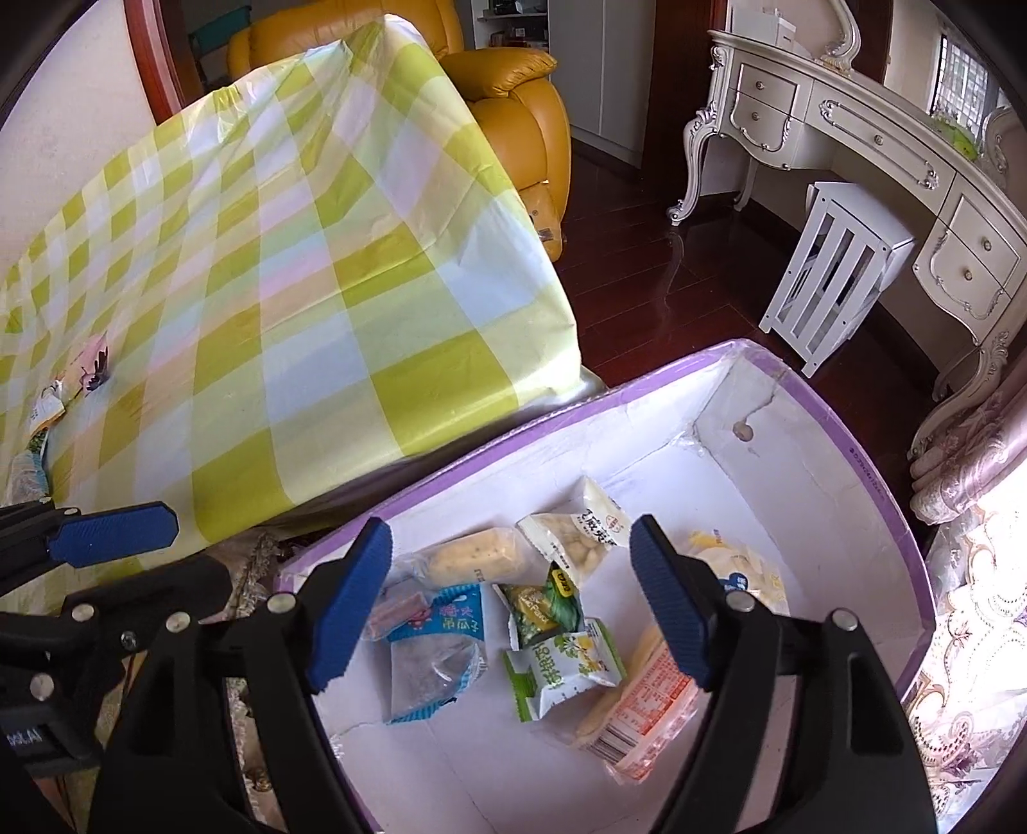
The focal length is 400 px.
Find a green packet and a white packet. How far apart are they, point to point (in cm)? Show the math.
Green packet: at (547, 673), depth ≈ 19.8 cm
White packet: at (576, 537), depth ≈ 24.9 cm
Difference across the image ≈ 7.5 cm
Depth difference = 24.9 − 19.8 = 5.1 cm
Distance = √(difference across the image² + depth difference²) = √(7.5² + 5.1²) = 9.1 cm
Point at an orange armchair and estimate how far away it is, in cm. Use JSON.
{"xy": [504, 85], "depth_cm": 75.2}
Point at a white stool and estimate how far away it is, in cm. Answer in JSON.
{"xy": [803, 308], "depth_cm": 80.6}
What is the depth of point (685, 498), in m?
0.282
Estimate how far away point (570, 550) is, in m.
0.248
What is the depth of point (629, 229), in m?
1.259
